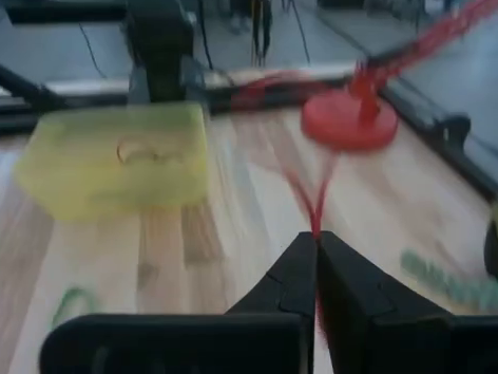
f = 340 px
**Set the gripper width for the yellow translucent bin: how wide is it in centimetres?**
18.4 cm.

